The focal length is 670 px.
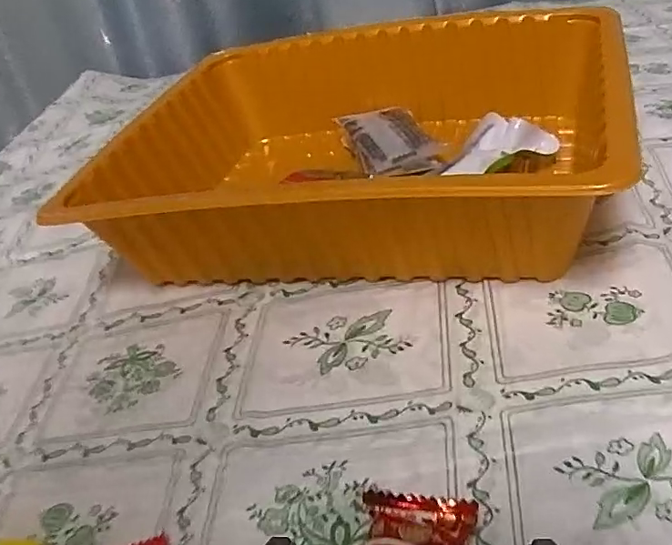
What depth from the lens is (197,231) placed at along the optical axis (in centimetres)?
30.4

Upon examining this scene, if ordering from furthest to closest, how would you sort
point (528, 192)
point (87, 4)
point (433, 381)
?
point (87, 4) > point (433, 381) > point (528, 192)

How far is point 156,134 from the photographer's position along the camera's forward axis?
39.2 centimetres

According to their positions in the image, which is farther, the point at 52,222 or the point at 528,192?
the point at 52,222

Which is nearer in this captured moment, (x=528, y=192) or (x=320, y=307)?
(x=528, y=192)

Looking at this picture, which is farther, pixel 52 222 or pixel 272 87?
pixel 272 87

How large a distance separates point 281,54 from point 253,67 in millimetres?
23

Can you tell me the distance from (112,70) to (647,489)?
2.619 ft

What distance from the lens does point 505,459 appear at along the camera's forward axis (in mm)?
207

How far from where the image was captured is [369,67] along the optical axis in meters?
0.425

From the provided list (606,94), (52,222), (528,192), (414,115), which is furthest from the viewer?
(414,115)

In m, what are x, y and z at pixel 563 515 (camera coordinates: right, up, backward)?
(0.066, -0.070, -0.183)

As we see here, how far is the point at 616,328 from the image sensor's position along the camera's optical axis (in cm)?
24.2

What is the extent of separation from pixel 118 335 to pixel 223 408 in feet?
0.318

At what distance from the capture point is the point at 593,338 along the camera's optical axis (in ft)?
0.795

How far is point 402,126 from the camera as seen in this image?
380 mm

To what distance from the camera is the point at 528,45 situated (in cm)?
38.3

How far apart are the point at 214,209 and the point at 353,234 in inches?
2.36

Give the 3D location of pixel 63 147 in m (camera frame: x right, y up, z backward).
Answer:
(-0.271, 0.131, -0.636)

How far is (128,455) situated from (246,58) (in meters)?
0.293

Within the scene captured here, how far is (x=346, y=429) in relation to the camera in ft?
0.780

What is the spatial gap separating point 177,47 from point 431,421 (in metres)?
0.705

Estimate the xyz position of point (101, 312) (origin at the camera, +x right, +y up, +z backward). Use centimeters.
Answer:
(-12.7, -1.8, -35.4)
